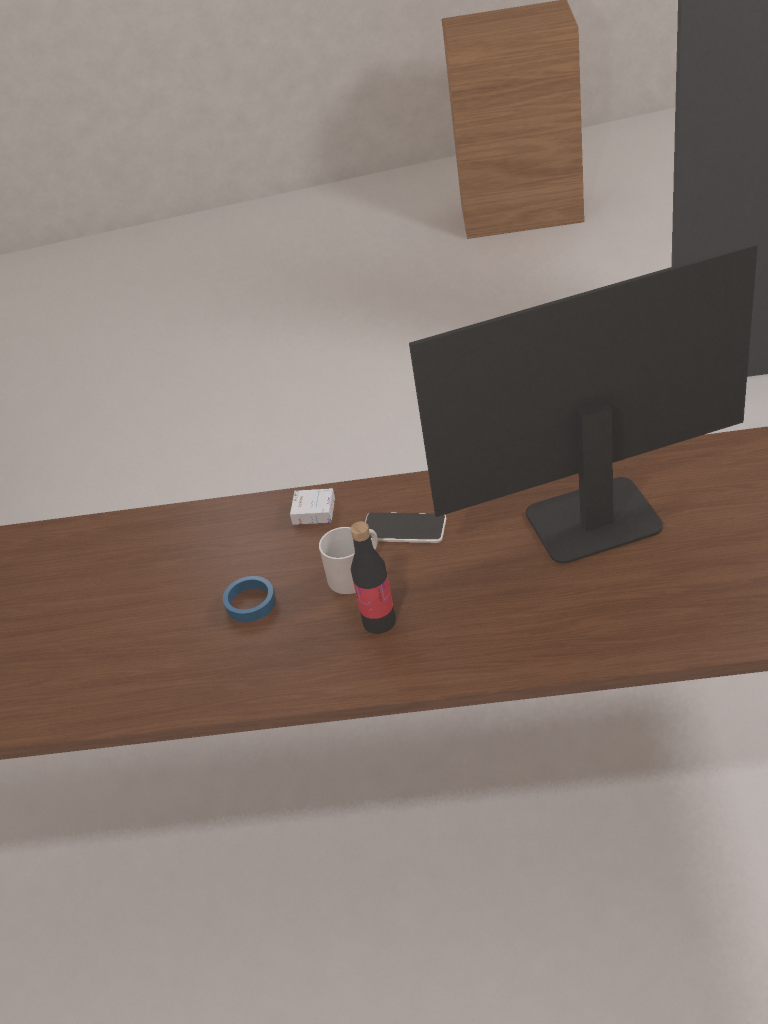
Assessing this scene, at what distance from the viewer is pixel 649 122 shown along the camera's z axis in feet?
15.59

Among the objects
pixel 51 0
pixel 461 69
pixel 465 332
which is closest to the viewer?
pixel 465 332

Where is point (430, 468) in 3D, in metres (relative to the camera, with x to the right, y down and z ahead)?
(0.080, -0.074, 2.029)

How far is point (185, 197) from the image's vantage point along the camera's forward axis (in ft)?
15.36

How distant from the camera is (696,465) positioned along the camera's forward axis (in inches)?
90.72

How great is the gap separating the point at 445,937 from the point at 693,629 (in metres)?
0.81

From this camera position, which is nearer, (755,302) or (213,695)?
(213,695)

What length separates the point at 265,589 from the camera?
2211 mm

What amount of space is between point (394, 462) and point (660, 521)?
4.321ft

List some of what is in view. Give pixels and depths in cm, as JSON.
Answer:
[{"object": "phone", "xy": [407, 527], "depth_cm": 227.8}, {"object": "box", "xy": [312, 506], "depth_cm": 233.1}]

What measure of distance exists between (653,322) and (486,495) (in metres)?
0.41

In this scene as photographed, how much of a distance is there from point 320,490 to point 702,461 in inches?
29.58

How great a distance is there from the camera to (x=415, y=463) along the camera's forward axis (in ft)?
11.12

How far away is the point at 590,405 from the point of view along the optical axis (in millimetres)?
2039

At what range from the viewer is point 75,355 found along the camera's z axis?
4.07 metres

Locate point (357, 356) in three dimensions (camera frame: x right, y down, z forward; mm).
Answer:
(-86, -502, 3827)

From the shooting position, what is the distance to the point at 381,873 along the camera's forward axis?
7.998 ft

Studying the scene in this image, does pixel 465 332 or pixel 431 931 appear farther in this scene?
pixel 431 931
